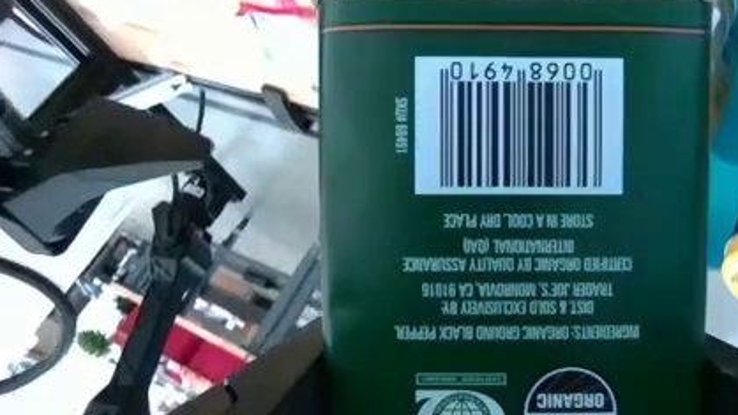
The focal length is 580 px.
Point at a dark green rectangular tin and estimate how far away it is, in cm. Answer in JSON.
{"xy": [514, 264], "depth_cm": 8.0}
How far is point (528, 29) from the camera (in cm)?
7.8
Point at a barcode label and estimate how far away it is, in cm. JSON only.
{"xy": [518, 115], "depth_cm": 7.8}
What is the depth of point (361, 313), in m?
0.081
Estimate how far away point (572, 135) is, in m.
0.079
